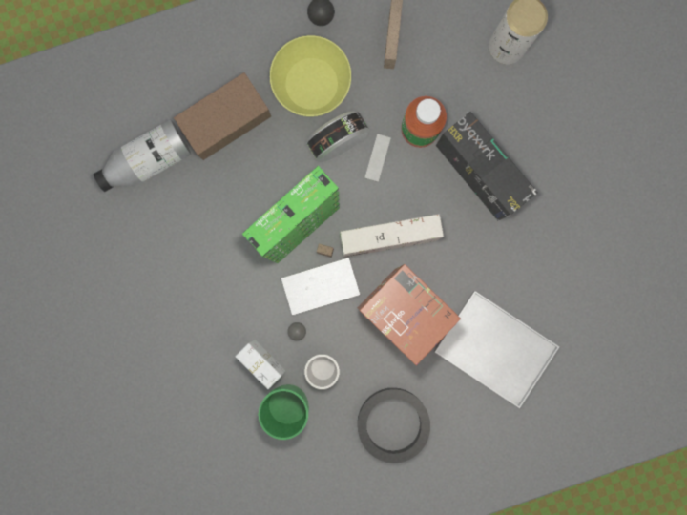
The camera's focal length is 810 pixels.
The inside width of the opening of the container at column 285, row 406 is 6.0cm.
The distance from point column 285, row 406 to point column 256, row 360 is 10.6cm.
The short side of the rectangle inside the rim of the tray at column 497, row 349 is 9.9cm.
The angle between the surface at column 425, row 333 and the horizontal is 0°.
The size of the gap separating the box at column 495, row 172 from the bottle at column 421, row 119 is 0.5cm.
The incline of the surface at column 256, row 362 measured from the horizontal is 0°.
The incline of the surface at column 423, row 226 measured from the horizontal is 0°.
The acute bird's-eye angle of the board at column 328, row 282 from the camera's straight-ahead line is 72°.
